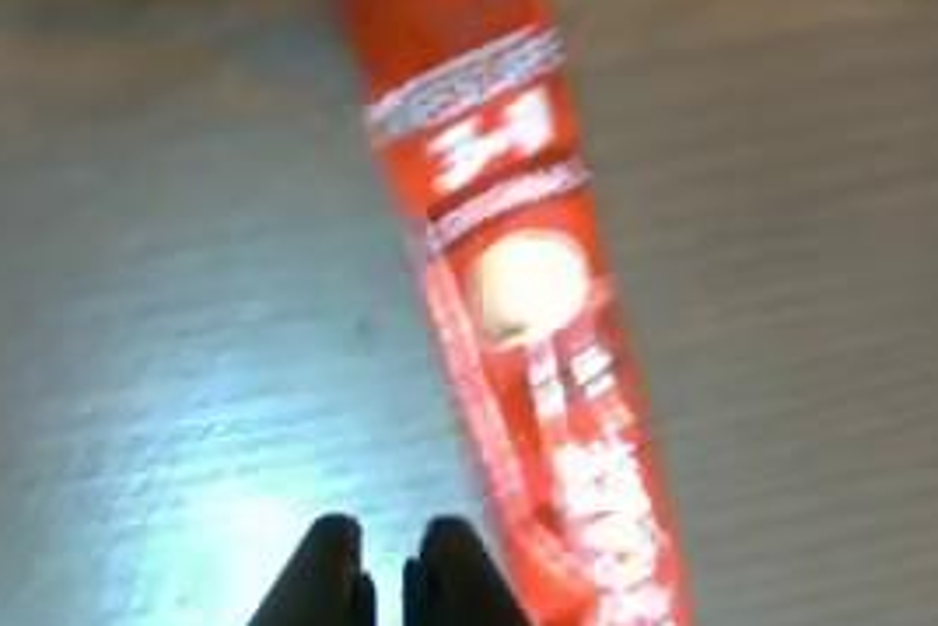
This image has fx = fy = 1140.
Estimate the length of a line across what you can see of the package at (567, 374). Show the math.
Real size ≈ 2.7 cm
Opposite edges: (460, 401), (630, 359)
Size in the image = √((630 − 460)² + (401 − 359)²) = 175 px
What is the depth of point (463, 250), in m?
0.157
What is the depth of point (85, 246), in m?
0.164
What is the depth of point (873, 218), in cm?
18.1
